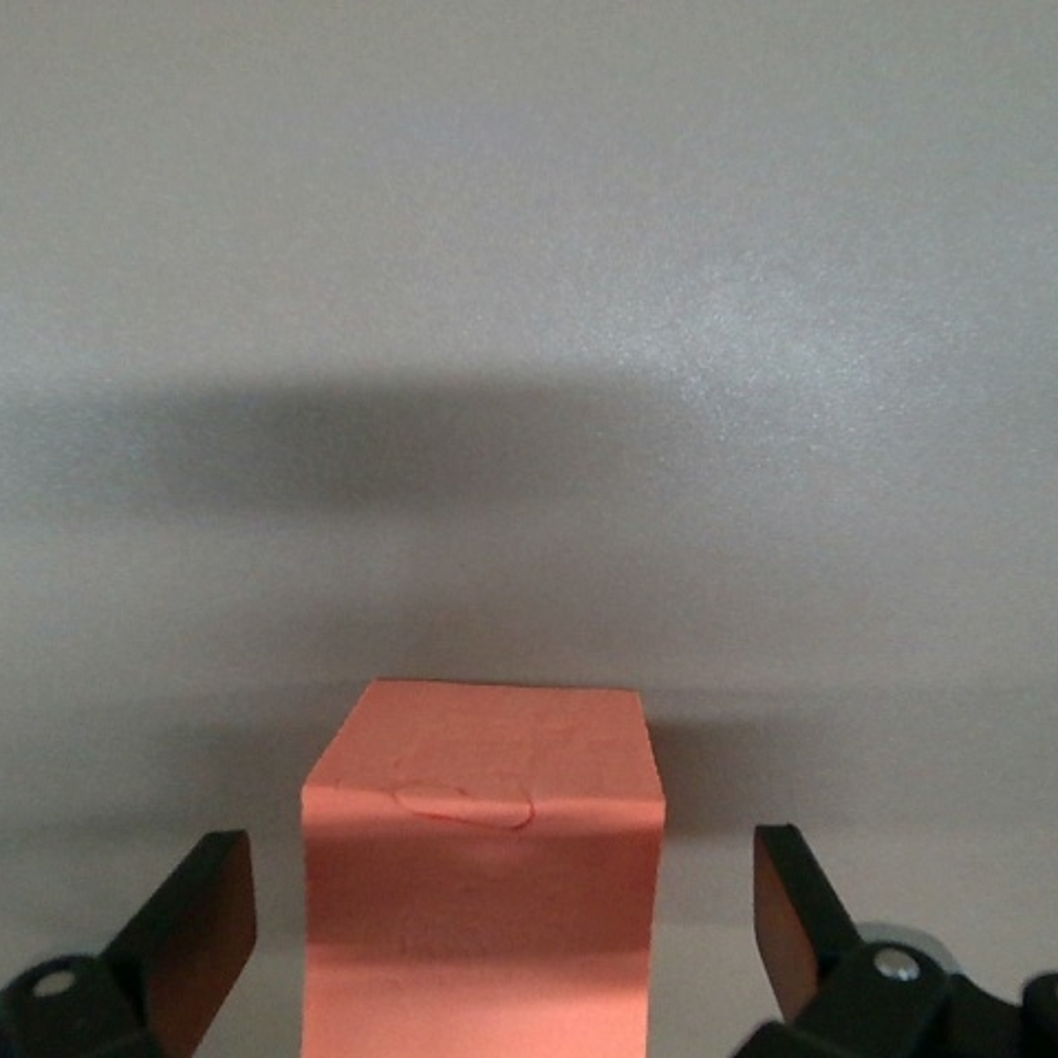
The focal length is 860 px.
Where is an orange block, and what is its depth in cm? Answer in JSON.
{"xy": [483, 821], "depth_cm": 14.7}
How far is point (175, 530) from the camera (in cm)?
19.9
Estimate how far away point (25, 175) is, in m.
0.188
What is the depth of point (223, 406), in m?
0.195
